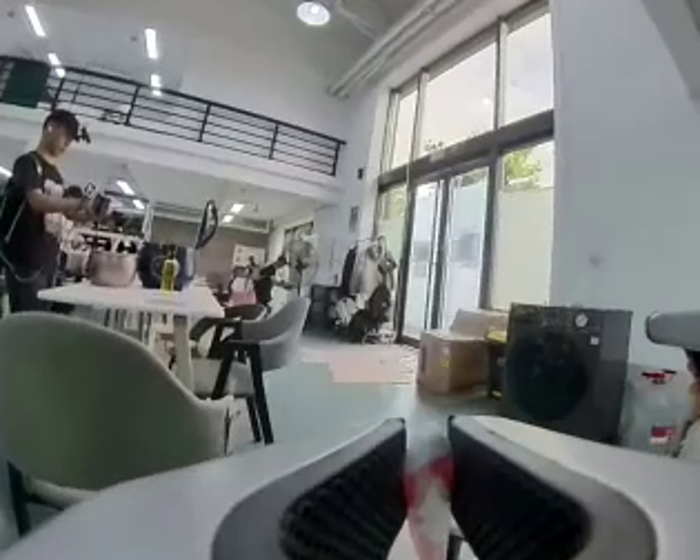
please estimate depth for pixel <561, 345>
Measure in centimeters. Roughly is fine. 150 centimeters
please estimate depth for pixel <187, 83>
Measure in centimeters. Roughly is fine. 444 centimeters
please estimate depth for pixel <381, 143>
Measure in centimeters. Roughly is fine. 510 centimeters
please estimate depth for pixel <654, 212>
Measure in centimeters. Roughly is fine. 160 centimeters
